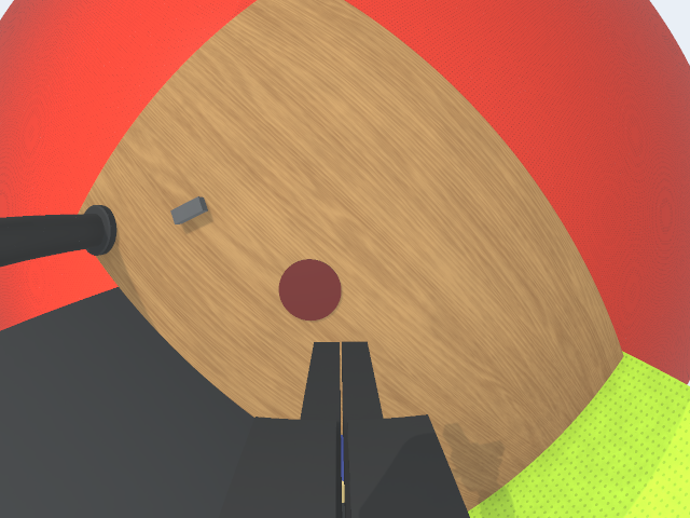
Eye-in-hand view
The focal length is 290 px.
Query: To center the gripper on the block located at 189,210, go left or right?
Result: Left
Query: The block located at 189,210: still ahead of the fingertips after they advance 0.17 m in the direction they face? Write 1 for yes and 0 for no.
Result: 1
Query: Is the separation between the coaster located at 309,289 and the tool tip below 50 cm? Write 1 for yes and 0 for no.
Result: 1
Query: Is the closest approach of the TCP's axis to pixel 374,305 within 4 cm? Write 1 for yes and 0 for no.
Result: 0
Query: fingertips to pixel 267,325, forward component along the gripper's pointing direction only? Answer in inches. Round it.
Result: 11 in
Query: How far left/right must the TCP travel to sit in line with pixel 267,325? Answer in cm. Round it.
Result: Left 11 cm
